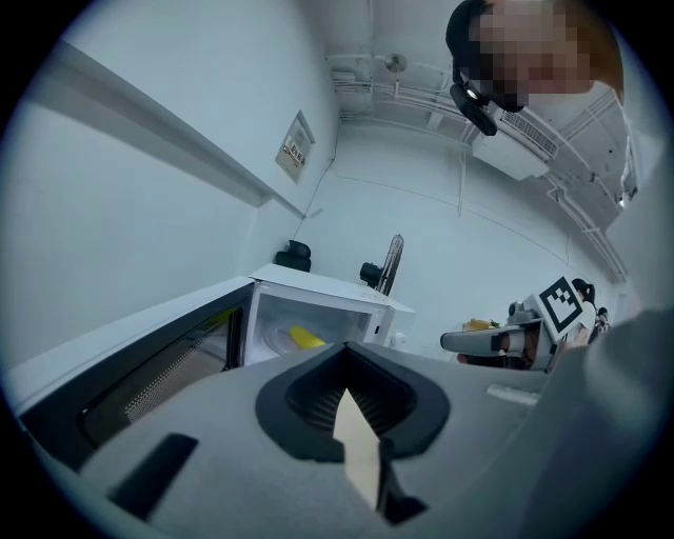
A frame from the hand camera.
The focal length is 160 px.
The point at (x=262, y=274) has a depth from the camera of 361mm.
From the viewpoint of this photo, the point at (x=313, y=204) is 1858mm away.
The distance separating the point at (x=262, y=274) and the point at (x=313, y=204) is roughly 1696mm.
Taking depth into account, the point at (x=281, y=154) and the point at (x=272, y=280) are 1241mm apart.
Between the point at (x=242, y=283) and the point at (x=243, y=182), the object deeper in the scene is the point at (x=243, y=182).
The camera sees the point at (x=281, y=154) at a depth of 1076mm.
